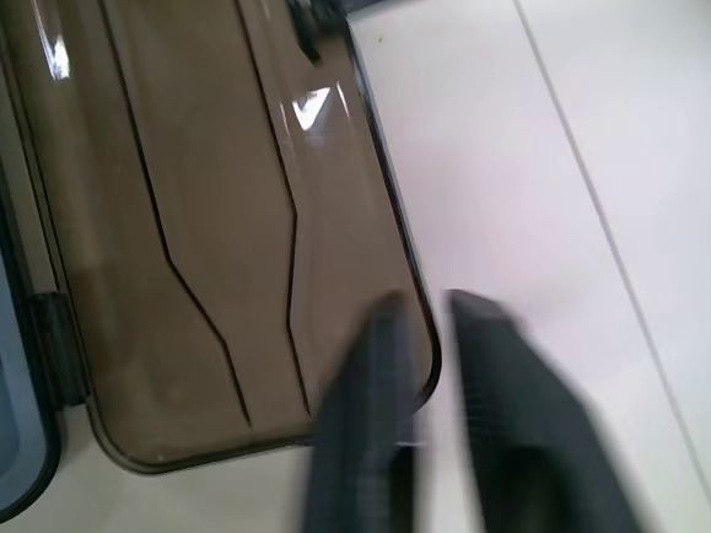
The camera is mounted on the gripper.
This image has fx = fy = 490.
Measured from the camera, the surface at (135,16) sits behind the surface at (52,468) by 21 mm.
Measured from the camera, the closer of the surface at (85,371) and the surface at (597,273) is the surface at (85,371).
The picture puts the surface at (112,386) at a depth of 124 mm.
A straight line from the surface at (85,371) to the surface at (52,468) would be 25 mm long.
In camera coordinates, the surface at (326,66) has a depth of 143 mm.
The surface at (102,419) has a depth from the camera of 123 mm.
